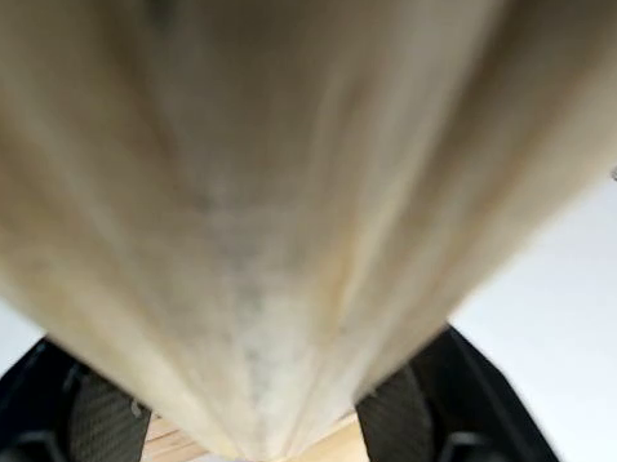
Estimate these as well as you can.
Question: What is the distance between the camera and the spot at (279, 236)? Round it.
Answer: 7 cm

Question: What's the z-distance of the spot at (476, 128) from the camera? Round it.
Answer: 7 cm

Question: Camera distance of the spot at (274, 4)? Round it.
Answer: 6 cm

Question: How far away does the spot at (324, 70) sit from the point where this was shot? Round it.
Answer: 6 cm

Question: I'd like the distance from the camera to the spot at (110, 123). Round it.
Answer: 6 cm

Question: What's the depth of the spot at (315, 212) in this frame? Round it.
Answer: 7 cm

Question: please estimate depth for the spot at (500, 174)
Round it.
Answer: 8 cm

